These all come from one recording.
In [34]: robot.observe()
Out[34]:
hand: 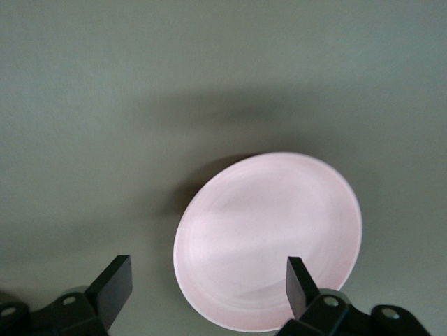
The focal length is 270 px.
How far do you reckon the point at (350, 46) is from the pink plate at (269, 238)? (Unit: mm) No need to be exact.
213
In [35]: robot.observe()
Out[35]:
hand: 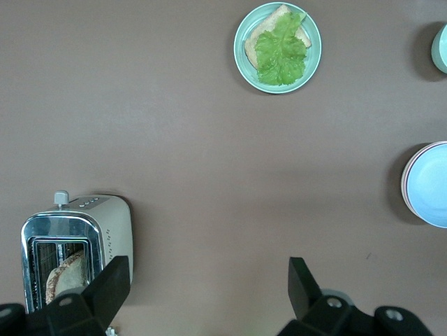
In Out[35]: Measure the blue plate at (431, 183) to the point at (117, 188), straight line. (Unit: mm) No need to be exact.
766
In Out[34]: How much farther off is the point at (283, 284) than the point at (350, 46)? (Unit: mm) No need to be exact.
53
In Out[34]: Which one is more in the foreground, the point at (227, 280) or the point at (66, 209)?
point at (66, 209)
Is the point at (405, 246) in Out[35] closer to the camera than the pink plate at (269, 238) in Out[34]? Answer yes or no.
No.
